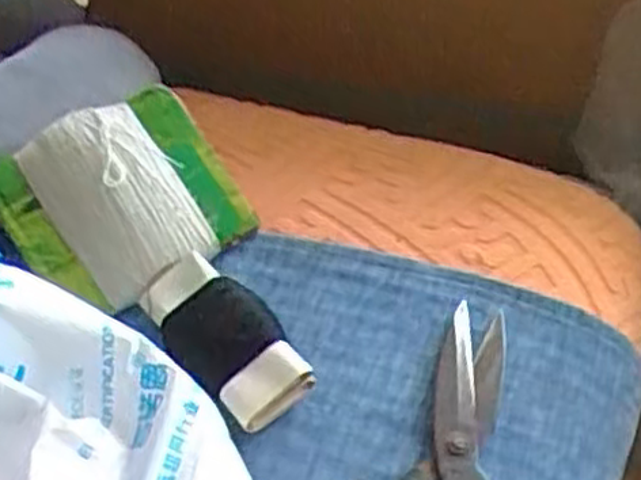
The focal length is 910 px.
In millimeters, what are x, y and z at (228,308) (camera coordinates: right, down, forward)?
(-53, 40, 530)

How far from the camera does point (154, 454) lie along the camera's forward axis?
1.390 ft

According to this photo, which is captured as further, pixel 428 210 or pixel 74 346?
pixel 428 210

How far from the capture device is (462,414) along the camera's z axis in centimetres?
45.2

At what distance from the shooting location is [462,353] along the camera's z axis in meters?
0.475

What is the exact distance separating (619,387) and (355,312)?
0.150m

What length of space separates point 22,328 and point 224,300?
125 mm

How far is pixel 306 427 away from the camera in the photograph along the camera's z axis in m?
0.466

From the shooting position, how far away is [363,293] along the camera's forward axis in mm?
516

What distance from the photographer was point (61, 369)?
0.445 meters

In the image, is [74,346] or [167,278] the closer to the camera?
[74,346]

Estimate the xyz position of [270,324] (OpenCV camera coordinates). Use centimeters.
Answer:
(-2.8, 4.8, 52.1)

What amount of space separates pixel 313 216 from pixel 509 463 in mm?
219

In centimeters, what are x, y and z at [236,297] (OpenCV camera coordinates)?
(-4.9, 3.4, 53.4)

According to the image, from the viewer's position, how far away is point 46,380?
1.452ft

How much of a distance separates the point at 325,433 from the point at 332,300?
8.9cm

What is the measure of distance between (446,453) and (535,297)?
119 mm

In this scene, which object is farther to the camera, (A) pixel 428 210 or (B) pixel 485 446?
(A) pixel 428 210

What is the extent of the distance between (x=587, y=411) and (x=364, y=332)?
12.5 cm

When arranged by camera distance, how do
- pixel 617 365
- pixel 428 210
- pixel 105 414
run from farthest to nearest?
pixel 428 210 → pixel 617 365 → pixel 105 414

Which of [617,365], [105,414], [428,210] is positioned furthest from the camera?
[428,210]

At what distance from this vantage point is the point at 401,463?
442 mm

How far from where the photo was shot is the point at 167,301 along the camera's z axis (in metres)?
0.535
